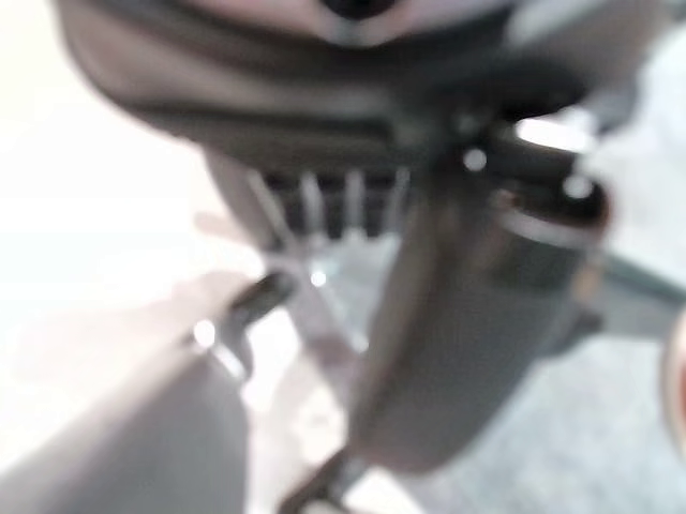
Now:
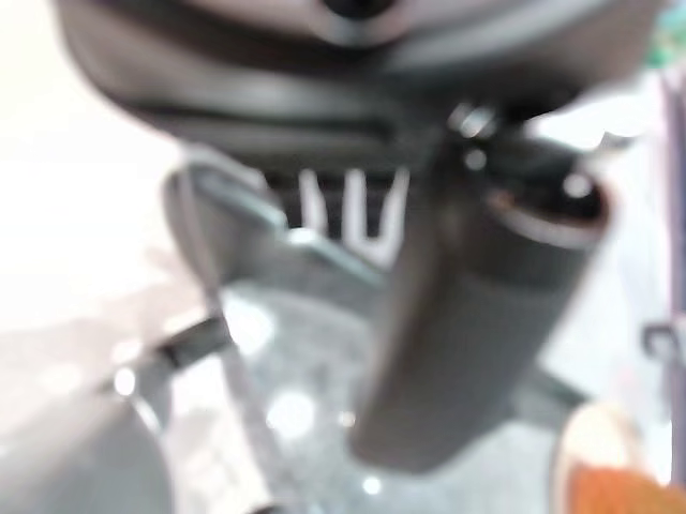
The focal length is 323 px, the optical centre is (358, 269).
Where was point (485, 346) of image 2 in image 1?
on the gripper
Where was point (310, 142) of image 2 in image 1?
on the gripper
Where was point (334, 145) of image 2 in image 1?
on the gripper
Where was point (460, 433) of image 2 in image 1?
on the gripper
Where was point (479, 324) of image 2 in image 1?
on the gripper
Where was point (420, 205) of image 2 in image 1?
on the gripper
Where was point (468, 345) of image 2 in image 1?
on the gripper
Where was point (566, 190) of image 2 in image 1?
on the gripper
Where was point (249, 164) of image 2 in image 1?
on the gripper
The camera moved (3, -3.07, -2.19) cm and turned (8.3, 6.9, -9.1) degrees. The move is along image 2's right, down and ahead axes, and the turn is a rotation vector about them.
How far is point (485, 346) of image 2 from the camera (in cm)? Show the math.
In image 1: it moves with the camera, so can't triangulate
Depth by eye ≈ 6.1 cm
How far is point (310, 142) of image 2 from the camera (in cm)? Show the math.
In image 1: it moves with the camera, so can't triangulate
Depth by eye ≈ 6.1 cm
